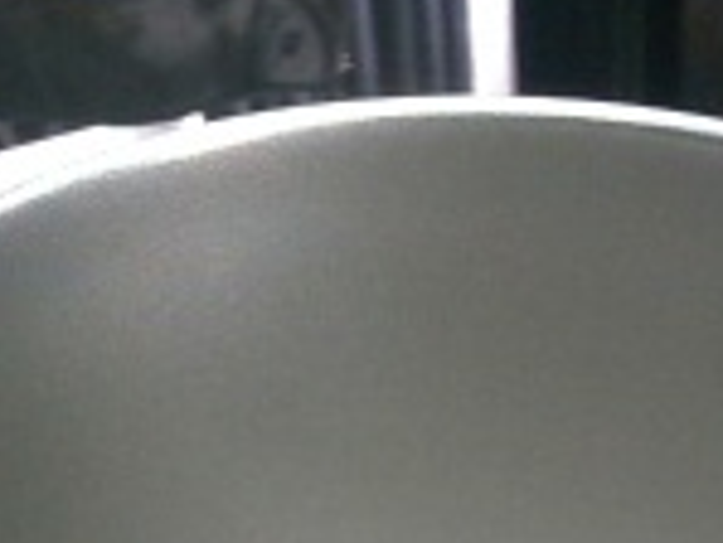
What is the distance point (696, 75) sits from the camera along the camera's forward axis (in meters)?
1.447

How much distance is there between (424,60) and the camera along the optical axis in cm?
243.7

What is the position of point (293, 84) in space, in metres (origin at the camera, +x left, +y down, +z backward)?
(0.068, -0.182, -1.056)

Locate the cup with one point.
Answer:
[555,530]

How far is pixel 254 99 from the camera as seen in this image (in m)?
1.063

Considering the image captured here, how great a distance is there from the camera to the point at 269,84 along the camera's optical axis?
3.470 feet

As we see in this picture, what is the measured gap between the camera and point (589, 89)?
1438 millimetres

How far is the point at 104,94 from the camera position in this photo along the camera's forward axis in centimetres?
104.4

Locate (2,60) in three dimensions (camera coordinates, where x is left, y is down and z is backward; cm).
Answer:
(32.7, -19.1, -96.4)

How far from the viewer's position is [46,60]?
3.301 ft

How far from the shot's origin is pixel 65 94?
103.0cm
